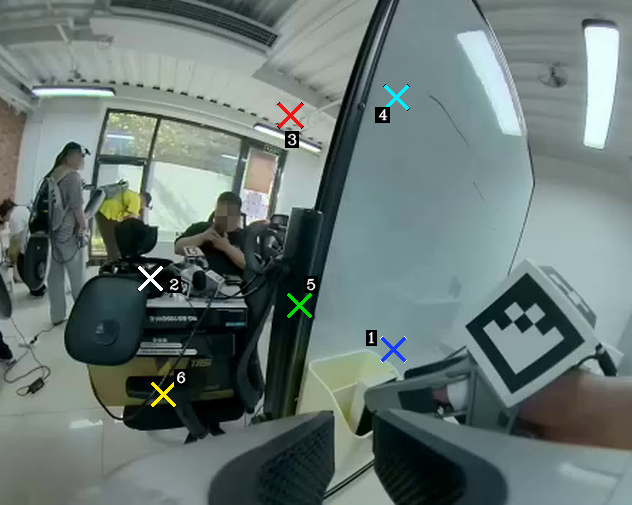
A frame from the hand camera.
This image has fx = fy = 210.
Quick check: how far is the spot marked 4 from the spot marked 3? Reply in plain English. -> Around 3855 millimeters, point to point.
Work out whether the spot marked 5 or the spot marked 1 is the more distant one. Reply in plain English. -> The spot marked 1 is further.
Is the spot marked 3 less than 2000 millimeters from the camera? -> no
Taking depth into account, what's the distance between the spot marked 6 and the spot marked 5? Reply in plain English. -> Best guess: 619 millimeters.
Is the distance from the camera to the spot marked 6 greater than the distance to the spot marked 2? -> no
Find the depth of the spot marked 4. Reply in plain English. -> Around 220 millimeters.
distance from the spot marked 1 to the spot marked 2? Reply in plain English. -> Straight line: 753 millimeters.
